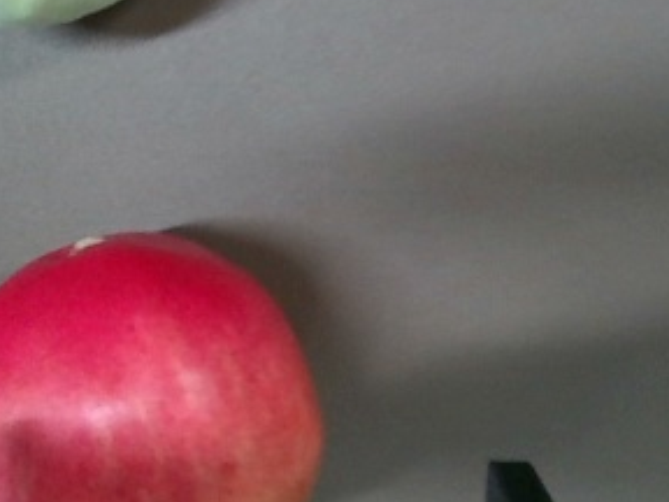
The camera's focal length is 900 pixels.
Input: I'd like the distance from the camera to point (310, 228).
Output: 0.218 meters.
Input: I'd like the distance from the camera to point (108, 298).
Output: 0.163 meters.
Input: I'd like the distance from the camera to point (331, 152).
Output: 0.213 meters.
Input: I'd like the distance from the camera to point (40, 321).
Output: 0.164 meters.
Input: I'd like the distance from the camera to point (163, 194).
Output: 0.220 meters.
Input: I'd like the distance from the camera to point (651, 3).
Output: 0.198 meters.
